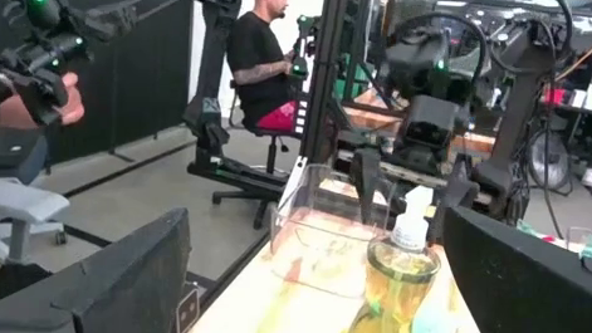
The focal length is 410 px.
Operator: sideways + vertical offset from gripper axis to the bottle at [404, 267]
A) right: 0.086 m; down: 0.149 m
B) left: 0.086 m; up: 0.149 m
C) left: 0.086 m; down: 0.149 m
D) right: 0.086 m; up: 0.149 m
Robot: A)
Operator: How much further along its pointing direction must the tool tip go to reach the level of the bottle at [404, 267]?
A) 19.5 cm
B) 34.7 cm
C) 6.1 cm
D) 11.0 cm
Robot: A)
